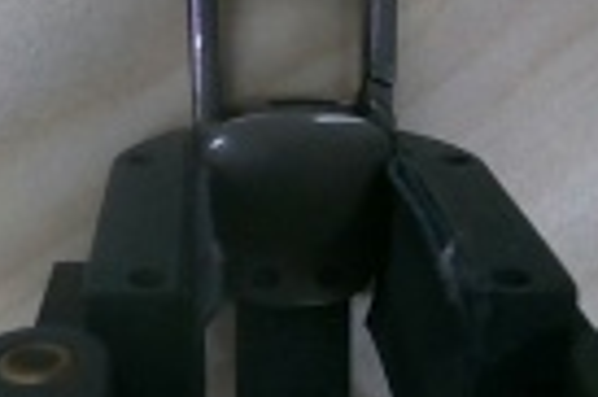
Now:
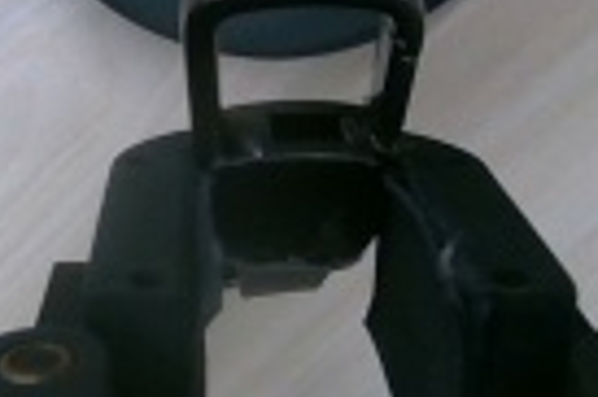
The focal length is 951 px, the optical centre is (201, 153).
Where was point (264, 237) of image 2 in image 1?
on the gripper
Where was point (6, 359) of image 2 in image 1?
on the gripper
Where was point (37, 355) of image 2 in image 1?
on the gripper
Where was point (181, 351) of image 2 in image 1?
on the gripper
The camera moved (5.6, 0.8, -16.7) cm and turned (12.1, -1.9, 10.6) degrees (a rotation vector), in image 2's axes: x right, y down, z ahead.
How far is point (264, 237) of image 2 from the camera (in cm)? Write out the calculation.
Same point in image 1: it moves with the camera, so can't triangulate
Estimated depth ~ 12.0 cm
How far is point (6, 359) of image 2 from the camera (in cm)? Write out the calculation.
Same point in image 1: it moves with the camera, so can't triangulate
Estimated depth ~ 7.2 cm
